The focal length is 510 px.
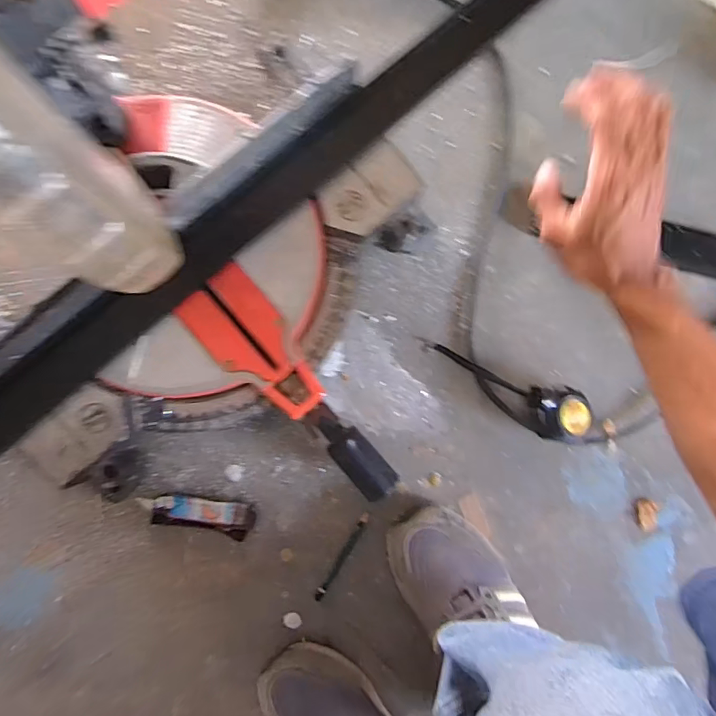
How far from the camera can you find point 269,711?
50.9 centimetres

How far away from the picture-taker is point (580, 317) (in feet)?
1.82

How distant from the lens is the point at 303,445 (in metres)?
0.55

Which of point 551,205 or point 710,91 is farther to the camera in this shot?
point 710,91

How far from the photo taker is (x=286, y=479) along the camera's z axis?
0.55 metres

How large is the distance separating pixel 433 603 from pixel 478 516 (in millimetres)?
111

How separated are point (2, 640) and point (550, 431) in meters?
0.61

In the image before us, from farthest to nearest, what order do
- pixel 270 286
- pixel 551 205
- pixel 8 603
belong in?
1. pixel 8 603
2. pixel 270 286
3. pixel 551 205

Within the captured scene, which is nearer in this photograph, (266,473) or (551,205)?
(551,205)

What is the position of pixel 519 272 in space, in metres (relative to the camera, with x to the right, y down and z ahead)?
(0.180, -0.094, 0.562)

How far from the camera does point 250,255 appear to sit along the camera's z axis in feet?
1.55

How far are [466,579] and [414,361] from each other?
9.11 inches

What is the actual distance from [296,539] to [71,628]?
0.823 feet

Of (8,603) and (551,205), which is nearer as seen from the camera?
(551,205)

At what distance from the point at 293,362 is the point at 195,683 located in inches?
14.59

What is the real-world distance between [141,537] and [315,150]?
426 millimetres

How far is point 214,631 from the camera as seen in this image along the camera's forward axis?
54.2 cm

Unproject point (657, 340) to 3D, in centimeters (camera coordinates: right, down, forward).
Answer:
(22.9, -1.3, 38.2)

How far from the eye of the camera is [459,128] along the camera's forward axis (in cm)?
55.8

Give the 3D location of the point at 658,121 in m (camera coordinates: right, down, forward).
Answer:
(0.216, -0.169, 0.365)

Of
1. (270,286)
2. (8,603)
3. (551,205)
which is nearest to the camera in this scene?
(551,205)

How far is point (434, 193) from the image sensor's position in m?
0.56

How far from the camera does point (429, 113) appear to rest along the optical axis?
554 mm
